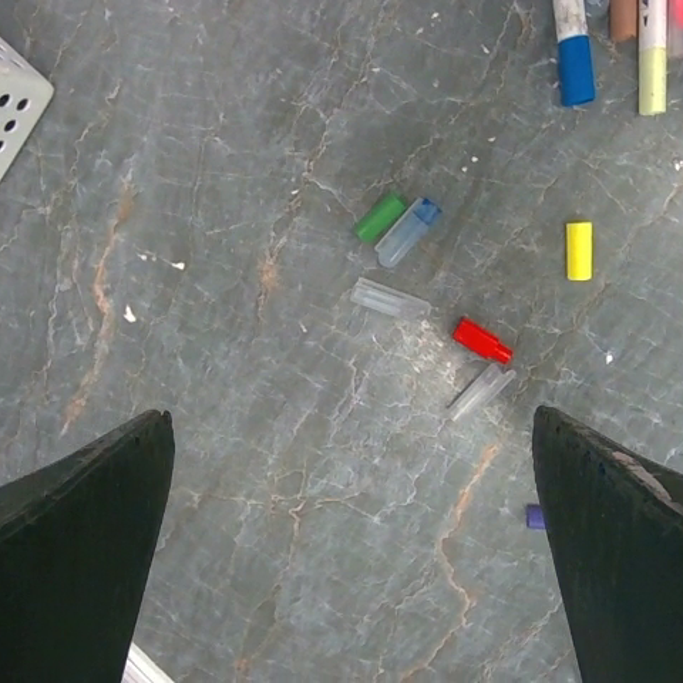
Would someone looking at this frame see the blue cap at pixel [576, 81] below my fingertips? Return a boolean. false
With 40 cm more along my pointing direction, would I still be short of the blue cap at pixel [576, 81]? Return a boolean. false
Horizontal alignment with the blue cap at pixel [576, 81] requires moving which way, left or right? right
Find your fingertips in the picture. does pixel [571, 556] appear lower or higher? lower
